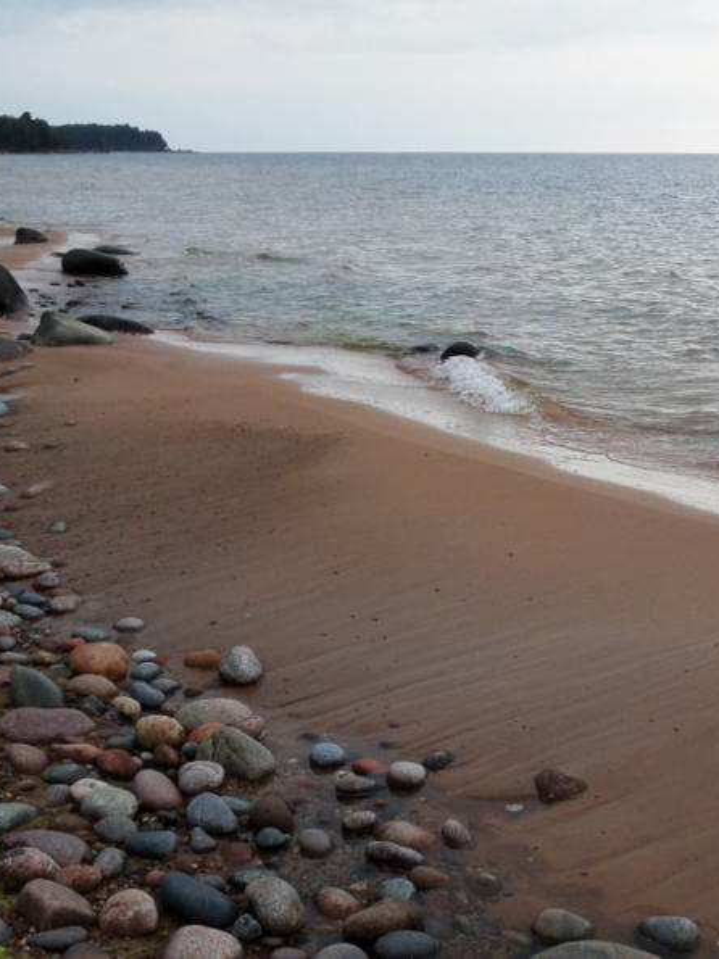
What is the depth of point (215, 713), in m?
4.58
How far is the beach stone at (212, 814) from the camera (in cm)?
385.2
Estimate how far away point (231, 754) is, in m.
4.23
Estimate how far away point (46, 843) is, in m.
3.56
